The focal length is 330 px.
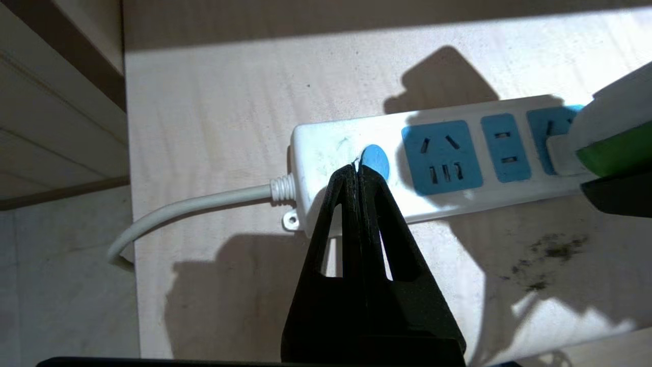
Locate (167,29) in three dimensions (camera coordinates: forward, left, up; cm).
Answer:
(20.9, 10.3, 10.2)

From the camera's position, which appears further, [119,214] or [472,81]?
[119,214]

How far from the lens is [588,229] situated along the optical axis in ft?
0.655

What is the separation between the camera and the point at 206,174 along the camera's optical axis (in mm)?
188

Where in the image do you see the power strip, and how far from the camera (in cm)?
(326, 153), 16.8 cm

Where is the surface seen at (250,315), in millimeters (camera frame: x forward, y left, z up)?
(175, 41, -68)

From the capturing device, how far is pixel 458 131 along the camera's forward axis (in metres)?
0.175

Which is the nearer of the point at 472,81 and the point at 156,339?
the point at 156,339

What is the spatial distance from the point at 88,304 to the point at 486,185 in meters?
0.966

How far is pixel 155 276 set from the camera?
0.173m

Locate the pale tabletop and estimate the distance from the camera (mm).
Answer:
(204, 102), 199 mm

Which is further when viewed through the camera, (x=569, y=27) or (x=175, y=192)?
(x=569, y=27)

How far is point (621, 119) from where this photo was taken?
0.118m

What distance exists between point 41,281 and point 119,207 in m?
0.243

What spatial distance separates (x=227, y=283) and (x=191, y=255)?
0.082 feet

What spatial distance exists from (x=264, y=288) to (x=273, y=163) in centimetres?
7.1

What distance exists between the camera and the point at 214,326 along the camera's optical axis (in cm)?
17.1

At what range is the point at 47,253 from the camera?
32.06 inches

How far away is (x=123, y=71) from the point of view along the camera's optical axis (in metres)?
0.198
